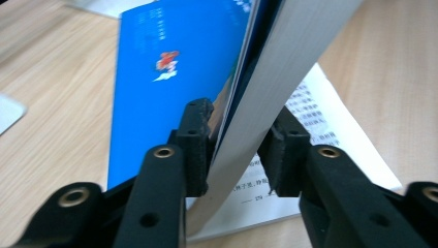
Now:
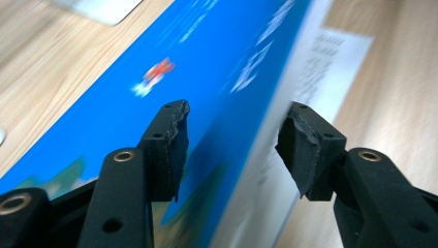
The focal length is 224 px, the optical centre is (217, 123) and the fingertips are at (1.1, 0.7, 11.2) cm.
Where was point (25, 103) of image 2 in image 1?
[44, 83]
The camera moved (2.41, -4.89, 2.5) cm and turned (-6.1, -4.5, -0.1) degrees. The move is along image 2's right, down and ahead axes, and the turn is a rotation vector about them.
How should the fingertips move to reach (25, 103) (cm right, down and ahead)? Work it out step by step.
Same point in image 1: (44, 83)
Lens distortion: small
With the camera's turn undone = (44, 83) rotated by (6.1, 4.5, 0.1) degrees = (67, 60)
Parallax in y = 60 - 103 = -43 px
Pixels from centre = 60 - 123 = -63 px
Depth = (focal length × move down - pixels from centre × move ahead) / parallax = (224 × (-4.89) - (-63) × 2.5) / (-43) = (-1095.36 - (-157.5)) / (-43) = -937.86 / (-43) = 21.8 cm
Right of the camera ≈ -18.9 cm
Down from the camera ≈ -1.9 cm
Offset = (right, down, depth) - fingertips = (-18.9, -1.9, 21.8) - (1.1, 0.7, 11.2) = (-20.0, -2.6, 10.6) cm
Between the fingers? no
